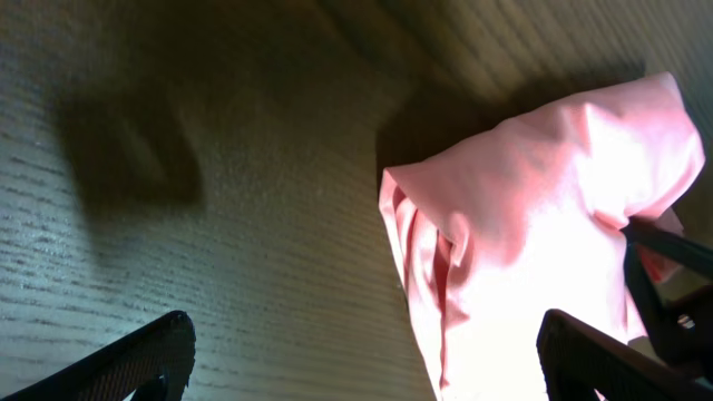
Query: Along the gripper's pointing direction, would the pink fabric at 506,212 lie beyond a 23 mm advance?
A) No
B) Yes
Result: B
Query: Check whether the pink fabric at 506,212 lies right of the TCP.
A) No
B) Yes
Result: B
